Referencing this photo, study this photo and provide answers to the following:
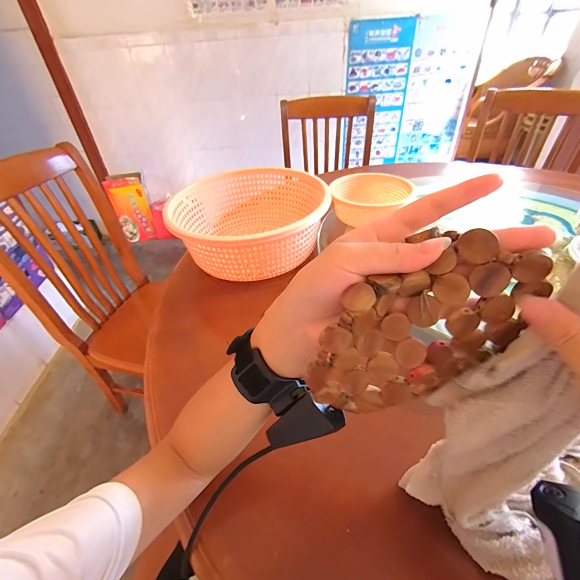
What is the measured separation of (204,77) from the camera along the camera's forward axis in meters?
1.89

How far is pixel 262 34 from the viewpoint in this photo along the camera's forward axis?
174.3cm

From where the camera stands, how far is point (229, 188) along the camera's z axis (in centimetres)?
72.2

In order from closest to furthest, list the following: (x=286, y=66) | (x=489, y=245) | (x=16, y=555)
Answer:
(x=489, y=245) < (x=16, y=555) < (x=286, y=66)

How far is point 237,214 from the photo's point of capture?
75.5 cm

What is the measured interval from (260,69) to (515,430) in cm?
223.7

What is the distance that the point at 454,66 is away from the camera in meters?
1.86

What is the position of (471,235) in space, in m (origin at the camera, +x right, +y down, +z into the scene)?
(0.094, -0.028, 0.159)

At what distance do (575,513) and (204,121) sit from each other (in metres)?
2.35

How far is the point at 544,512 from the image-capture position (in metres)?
0.19

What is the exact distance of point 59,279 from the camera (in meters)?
0.98

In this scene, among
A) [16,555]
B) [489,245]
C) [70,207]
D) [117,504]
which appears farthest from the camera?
[70,207]

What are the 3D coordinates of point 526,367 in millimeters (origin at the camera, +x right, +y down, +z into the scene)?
(135, 44, 174)

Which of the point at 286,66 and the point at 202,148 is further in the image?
the point at 202,148

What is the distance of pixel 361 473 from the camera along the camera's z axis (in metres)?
0.32

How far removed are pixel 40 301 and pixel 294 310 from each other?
1.02 metres

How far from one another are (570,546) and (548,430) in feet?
0.22

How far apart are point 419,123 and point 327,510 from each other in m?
2.36

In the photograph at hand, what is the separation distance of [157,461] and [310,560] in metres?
0.16

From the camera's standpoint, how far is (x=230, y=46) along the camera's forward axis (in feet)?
5.82

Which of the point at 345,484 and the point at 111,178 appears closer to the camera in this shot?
the point at 345,484

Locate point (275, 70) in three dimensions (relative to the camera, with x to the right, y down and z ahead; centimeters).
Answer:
(-9.0, -134.6, 187.7)
